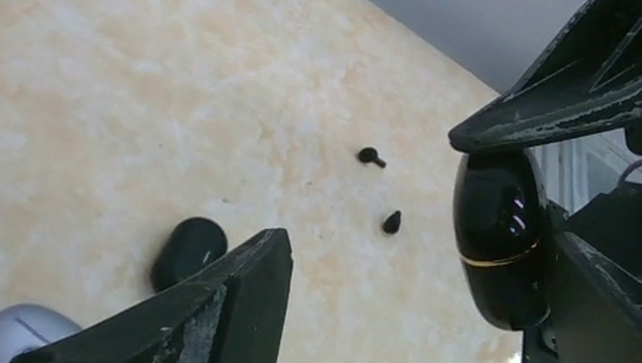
Q1. Please tell me the depth of point (137,87) as seen from the camera.
Options: 0.24 m | 0.52 m
A1. 0.52 m

Q2. How far from point (137,87) is point (345,206)?
Options: 0.20 m | 0.33 m
A2. 0.20 m

Q3. What's the straight distance from point (564,129) over to point (295,166)?
Options: 0.20 m | 0.82 m | 0.41 m
A3. 0.41 m

Q4. Which is nearest the camera out of point (396,237) and point (564,129)?
Options: point (396,237) | point (564,129)
A4. point (564,129)

Q5. Which is the more faraway one, point (549,252) or point (345,206)?
Options: point (345,206) | point (549,252)
A5. point (345,206)

Q6. What distance is point (295,166) from the camera at?
Options: 0.84 m | 0.55 m
A6. 0.55 m

Q7. What's the camera depth reading for point (382,212)?
Options: 0.27 m | 0.57 m
A7. 0.57 m

